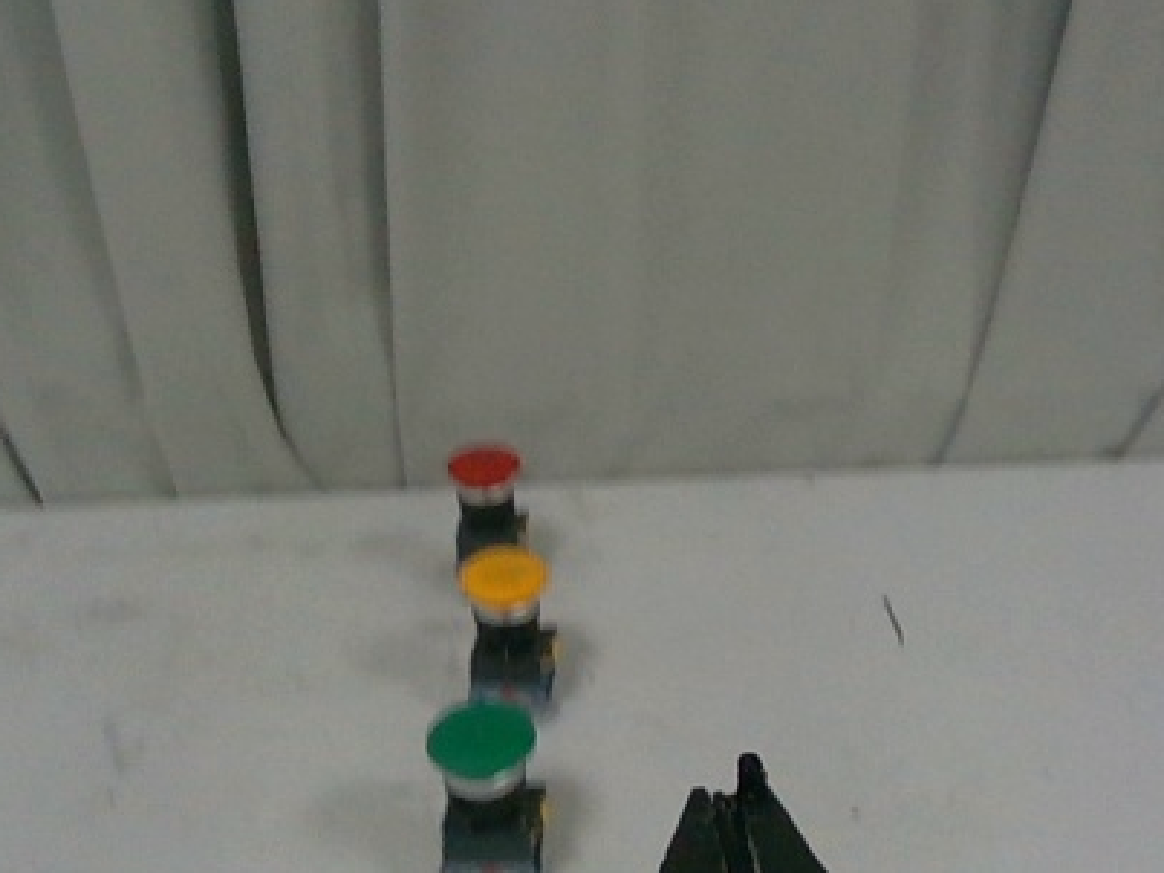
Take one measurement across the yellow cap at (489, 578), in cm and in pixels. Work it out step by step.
Actual size ≈ 3.6 cm
Endpoints: (460, 578), (544, 578)
Size in pixels = 544 − 460 = 84 px
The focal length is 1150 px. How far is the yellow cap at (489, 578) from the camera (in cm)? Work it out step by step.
Distance = focal length × actual size ÷ size in pixels = 1150 × 3.6 ÷ 84 = 49.3 cm
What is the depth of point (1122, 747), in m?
0.50
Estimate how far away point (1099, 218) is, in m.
0.61
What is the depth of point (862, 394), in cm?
68.2
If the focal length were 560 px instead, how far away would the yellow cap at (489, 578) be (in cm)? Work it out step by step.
Distance = focal length × actual size ÷ size in pixels = 560 × 3.6 ÷ 84 = 24.0 cm
